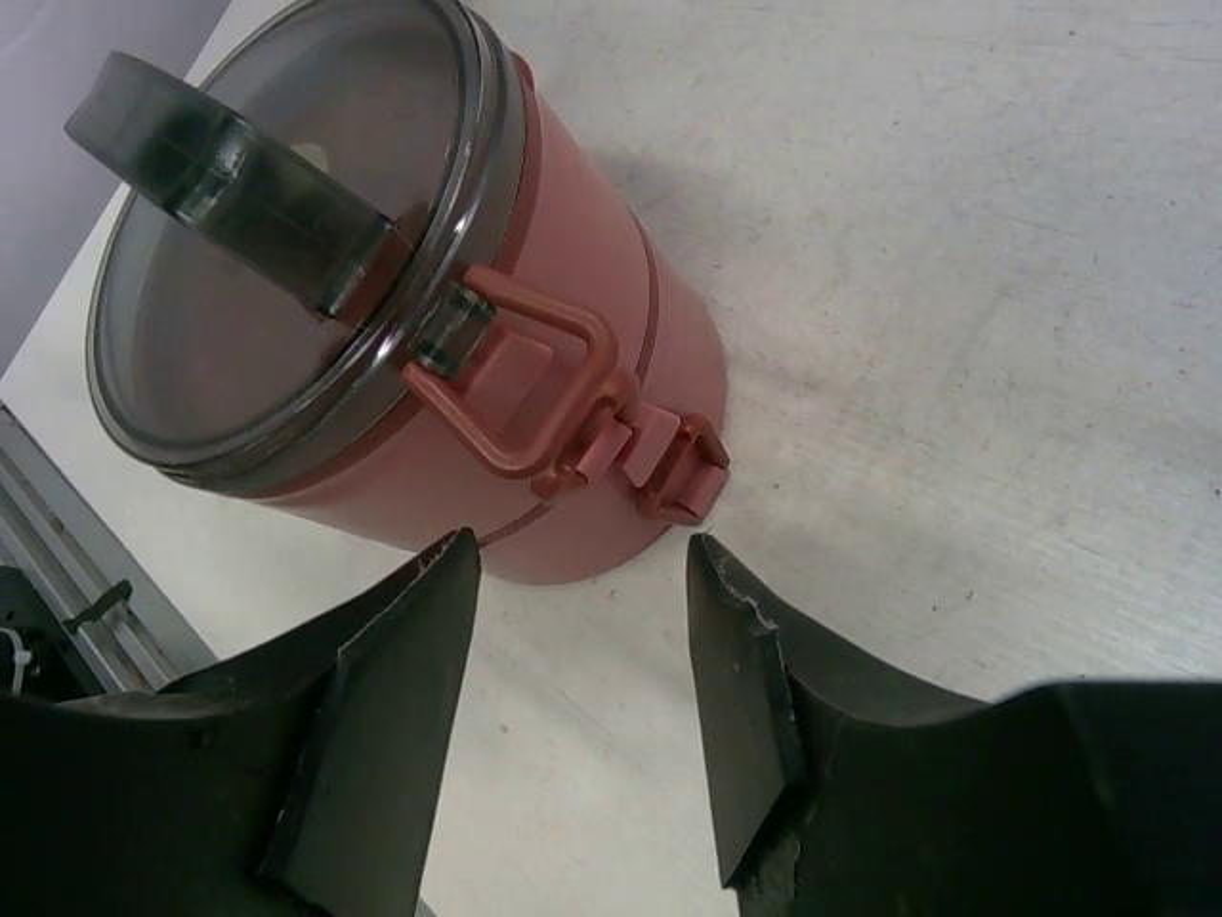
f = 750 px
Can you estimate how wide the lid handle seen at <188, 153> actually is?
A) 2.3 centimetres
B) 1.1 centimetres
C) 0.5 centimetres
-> A)
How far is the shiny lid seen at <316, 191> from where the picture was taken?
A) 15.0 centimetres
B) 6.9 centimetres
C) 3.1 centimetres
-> A)
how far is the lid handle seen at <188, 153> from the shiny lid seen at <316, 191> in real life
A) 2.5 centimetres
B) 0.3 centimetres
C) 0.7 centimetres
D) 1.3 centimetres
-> A)
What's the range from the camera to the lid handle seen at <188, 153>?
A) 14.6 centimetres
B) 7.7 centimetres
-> A)
